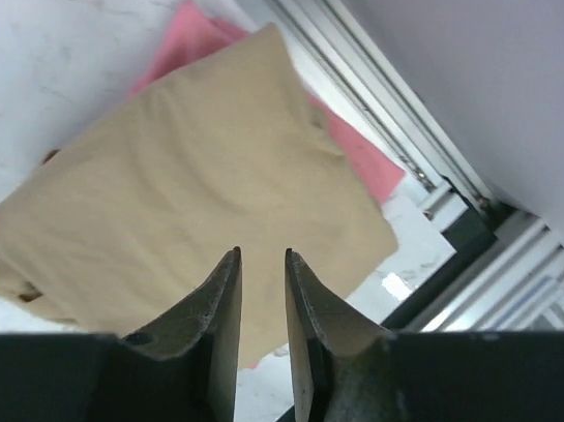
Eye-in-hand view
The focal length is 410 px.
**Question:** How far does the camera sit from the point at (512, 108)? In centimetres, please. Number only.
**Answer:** 27.5

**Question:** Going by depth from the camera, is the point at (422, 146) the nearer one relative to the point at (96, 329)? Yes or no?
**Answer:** no

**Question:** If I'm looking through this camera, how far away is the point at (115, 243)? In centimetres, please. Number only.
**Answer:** 26.0

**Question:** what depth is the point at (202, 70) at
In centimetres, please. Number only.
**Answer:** 22.6

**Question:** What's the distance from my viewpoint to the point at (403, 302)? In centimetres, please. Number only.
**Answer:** 39.5

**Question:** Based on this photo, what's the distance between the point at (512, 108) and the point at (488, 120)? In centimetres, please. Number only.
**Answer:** 3.4

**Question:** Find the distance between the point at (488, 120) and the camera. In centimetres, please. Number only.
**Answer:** 30.8

